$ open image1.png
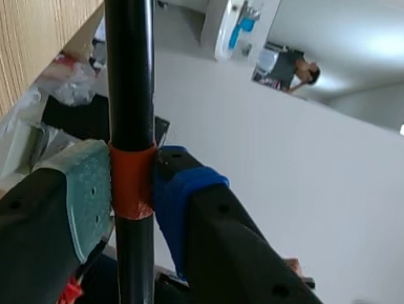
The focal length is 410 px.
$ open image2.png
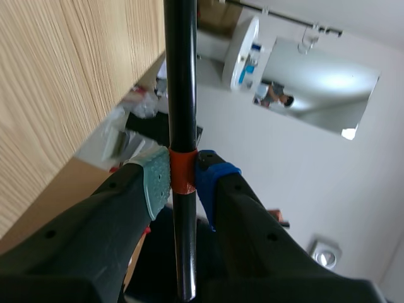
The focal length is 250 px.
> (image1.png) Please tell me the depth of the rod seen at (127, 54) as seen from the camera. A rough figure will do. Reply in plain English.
The z-distance from the camera to the rod seen at (127, 54) is 0.1 meters.
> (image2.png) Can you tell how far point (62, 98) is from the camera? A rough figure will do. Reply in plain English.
The depth of point (62, 98) is 0.2 meters.
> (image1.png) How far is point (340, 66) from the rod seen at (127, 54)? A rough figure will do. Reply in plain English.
Between point (340, 66) and the rod seen at (127, 54), the distance is 2.3 meters.
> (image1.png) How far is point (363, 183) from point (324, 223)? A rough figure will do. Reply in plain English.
Taking depth into account, point (363, 183) and point (324, 223) are 0.3 meters apart.
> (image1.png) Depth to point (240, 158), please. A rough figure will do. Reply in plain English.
Point (240, 158) has a depth from the camera of 2.3 meters.
